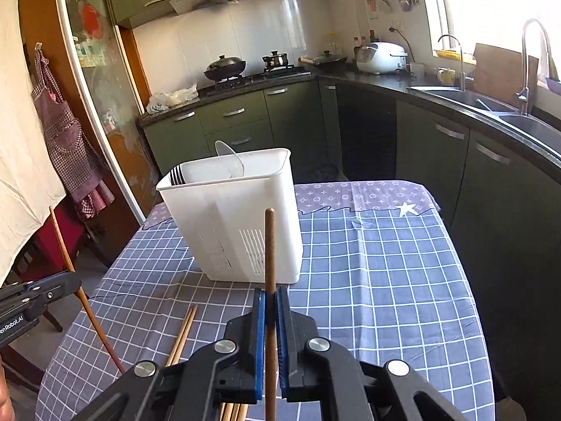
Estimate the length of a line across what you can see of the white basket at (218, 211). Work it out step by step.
Real size ≈ 16.1 cm
Edge pixels: (221, 156), (238, 281)
Size in the image = √((238 − 221)² + (281 − 156)²) = 126 px
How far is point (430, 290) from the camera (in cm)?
26.1
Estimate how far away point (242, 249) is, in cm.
29.1
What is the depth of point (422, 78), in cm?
105.2
